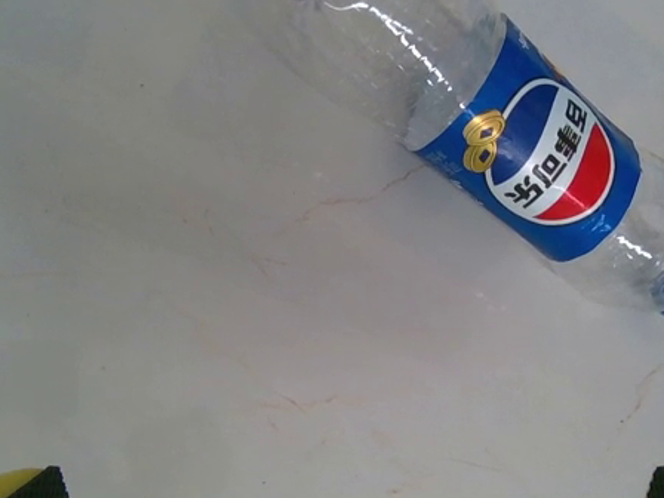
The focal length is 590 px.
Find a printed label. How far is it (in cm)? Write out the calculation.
Pixel: (531, 150)
Endpoints: (492, 211), (584, 98)
Size in pixels = √((584 - 492)² + (211 - 98)²) = 146 px
Actual size ≈ 5.2 cm
Depth = focal length · actual size / size in pixels = 590 · 5.2 / 146 = 21.0 cm
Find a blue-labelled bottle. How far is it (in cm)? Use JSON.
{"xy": [393, 28], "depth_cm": 18.2}
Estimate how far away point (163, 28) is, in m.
0.20
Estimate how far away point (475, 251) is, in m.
0.24
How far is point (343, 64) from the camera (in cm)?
19.8
